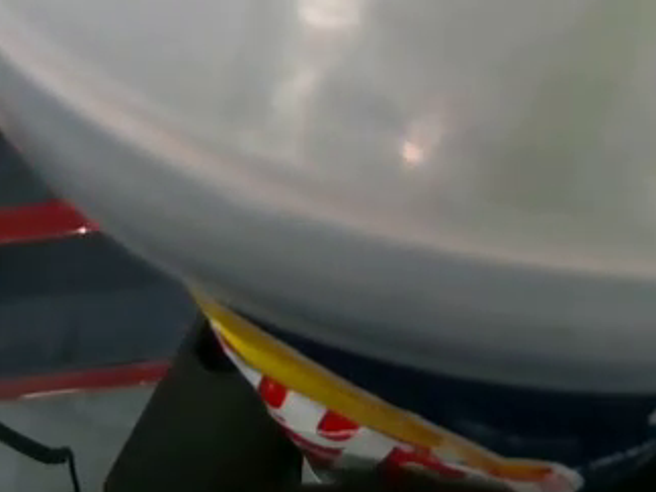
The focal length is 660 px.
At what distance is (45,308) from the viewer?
1.060m

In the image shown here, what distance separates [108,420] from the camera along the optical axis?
108.6cm

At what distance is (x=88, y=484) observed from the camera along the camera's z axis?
1.055m

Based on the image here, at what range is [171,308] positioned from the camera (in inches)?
41.05

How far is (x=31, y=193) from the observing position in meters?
0.685

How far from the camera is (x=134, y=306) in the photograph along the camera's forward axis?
1.050 meters

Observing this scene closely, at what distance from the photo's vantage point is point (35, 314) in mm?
1059

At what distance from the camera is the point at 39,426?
1.083m

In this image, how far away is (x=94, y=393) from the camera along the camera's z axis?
3.605 ft
